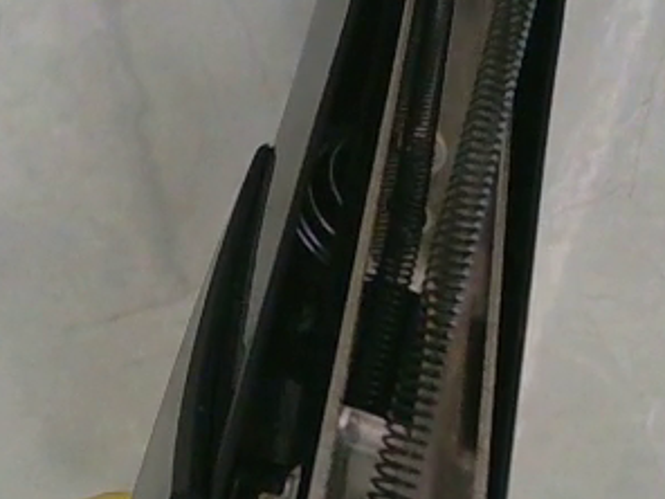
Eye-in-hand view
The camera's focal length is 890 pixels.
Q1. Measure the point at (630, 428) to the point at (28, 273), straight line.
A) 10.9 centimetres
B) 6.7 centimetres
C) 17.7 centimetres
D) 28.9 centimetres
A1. A

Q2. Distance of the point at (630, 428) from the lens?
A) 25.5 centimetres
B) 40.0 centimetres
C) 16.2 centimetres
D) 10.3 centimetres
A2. C

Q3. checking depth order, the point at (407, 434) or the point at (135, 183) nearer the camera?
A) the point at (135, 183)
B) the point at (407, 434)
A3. B

